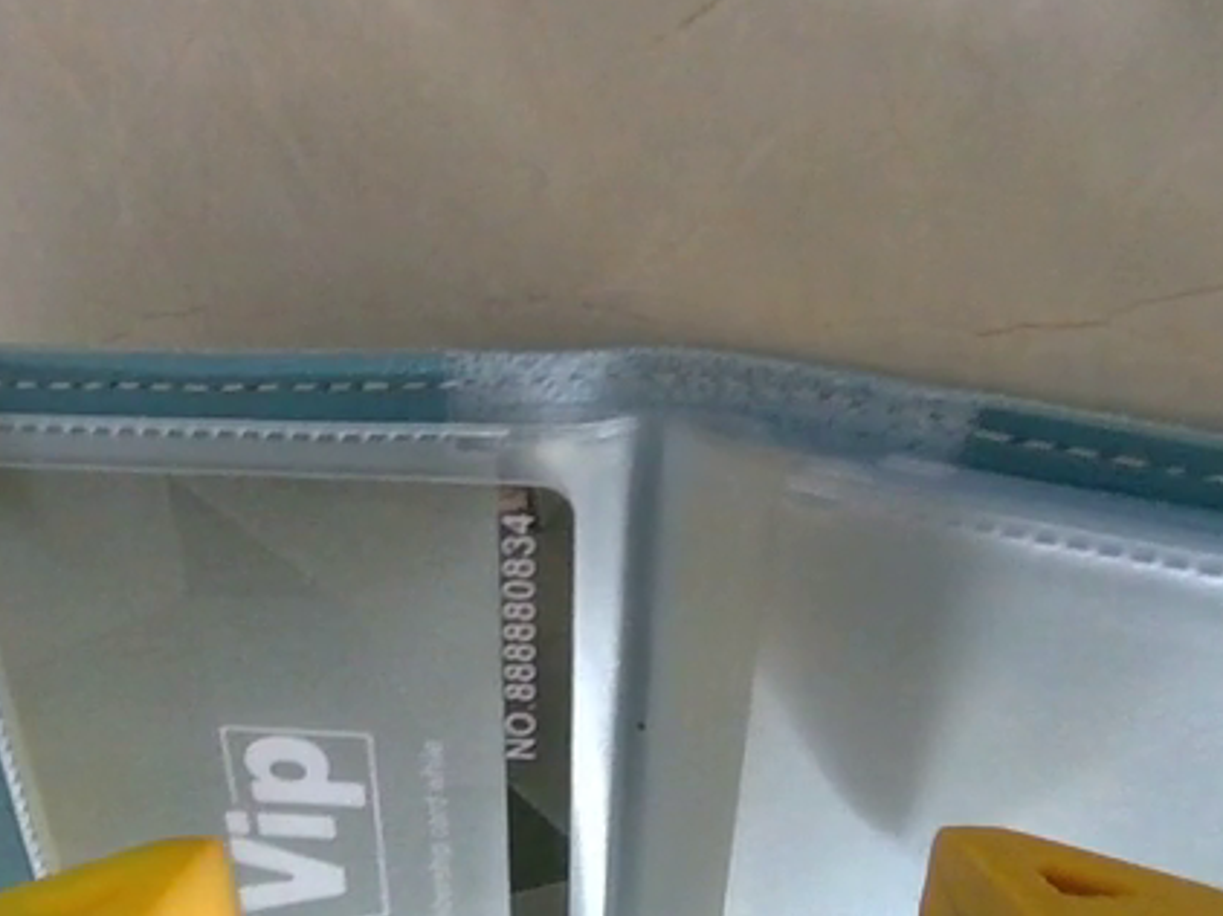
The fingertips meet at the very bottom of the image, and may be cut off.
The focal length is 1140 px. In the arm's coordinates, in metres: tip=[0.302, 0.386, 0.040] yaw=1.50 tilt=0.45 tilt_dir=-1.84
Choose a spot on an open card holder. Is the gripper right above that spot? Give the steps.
Open card holder: at (717, 726)
Spot straight below the gripper: (650, 782)
Gap right in the picture ≈ 0.006 m
Gap up in the picture ≈ 0.007 m
Picture right, in the arm's axes = (cos(yaw), sin(yaw)) = (cos(1.50), sin(1.50)) = (0.071, 0.997)
Picture up, in the arm's axes = (-sin(yaw), cos(yaw)) = (-0.997, 0.071)
Move = gap right × picture right + gap up × picture up = 0.006 × (0.071, 0.997) + 0.007 × (-0.997, 0.071) = (-0.007, 0.006) m
Goal = tip + move = (0.302, 0.386) + (-0.007, 0.006) = (0.295, 0.392) m
Length of the move = √((-0.007)² + 0.006²) = 0.009 m
Lined up (within 0.02 m)? 0.009 < 0.02, so yes
